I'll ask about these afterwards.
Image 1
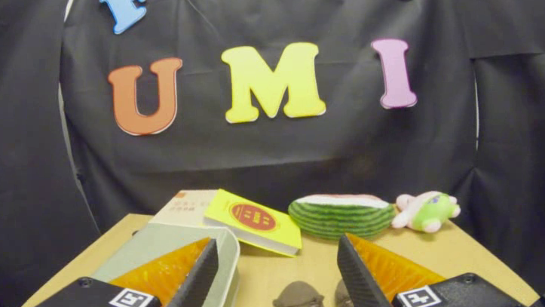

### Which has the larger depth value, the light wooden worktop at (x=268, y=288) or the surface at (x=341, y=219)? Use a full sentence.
Comparing how far the light wooden worktop at (x=268, y=288) and the surface at (x=341, y=219) are from the camera, the farther is the surface at (x=341, y=219).

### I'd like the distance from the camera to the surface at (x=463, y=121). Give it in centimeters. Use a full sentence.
The range from the camera to the surface at (x=463, y=121) is 76.3 centimetres.

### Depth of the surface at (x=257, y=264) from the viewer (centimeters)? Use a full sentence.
Along the camera's viewing axis, the surface at (x=257, y=264) is 55.5 centimetres out.

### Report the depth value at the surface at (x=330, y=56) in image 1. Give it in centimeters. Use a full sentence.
The distance between the lens and the surface at (x=330, y=56) in image 1 is 78.7 centimetres.

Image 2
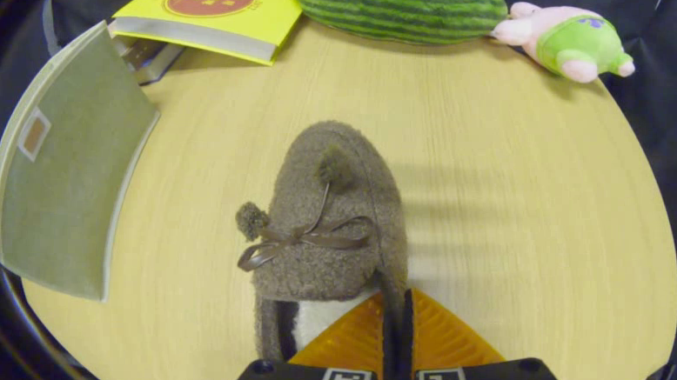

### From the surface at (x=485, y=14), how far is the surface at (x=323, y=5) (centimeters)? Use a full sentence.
The distance from the surface at (x=485, y=14) to the surface at (x=323, y=5) is 20.7 centimetres.

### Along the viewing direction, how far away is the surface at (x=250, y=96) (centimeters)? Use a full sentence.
The surface at (x=250, y=96) sits 29.2 centimetres from the camera.

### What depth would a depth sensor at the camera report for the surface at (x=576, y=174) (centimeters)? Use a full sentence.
The distance between the lens and the surface at (x=576, y=174) is 21.1 centimetres.

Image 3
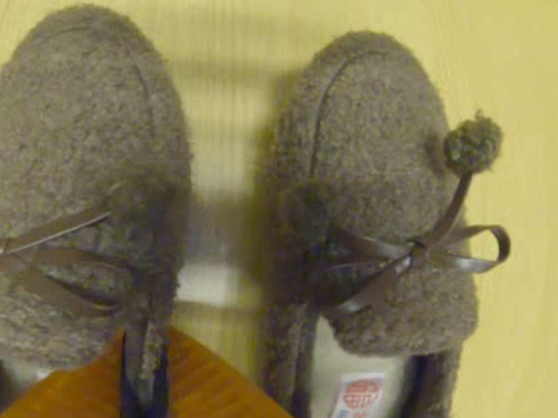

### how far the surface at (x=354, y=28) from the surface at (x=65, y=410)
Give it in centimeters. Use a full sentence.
The actual distance between the surface at (x=354, y=28) and the surface at (x=65, y=410) is close to 23.3 centimetres.

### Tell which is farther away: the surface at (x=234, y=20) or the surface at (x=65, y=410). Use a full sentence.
Comparing the surface at (x=234, y=20) with the surface at (x=65, y=410), the object at greater depth is the surface at (x=234, y=20).

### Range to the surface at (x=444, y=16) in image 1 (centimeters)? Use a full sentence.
From the lens, the surface at (x=444, y=16) in image 1 is about 68.5 centimetres away.

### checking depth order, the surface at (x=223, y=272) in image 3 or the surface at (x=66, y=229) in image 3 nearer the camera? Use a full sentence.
Of the surface at (x=223, y=272) in image 3 and the surface at (x=66, y=229) in image 3, the lower depth value goes to the surface at (x=66, y=229) in image 3.

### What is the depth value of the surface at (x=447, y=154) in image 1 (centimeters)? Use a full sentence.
Seen from the camera, the surface at (x=447, y=154) in image 1 lies at a depth of 79.8 centimetres.

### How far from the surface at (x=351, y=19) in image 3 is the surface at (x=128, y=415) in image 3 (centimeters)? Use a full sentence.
A straight line from the surface at (x=128, y=415) in image 3 to the surface at (x=351, y=19) in image 3 would be 23.2 centimetres long.

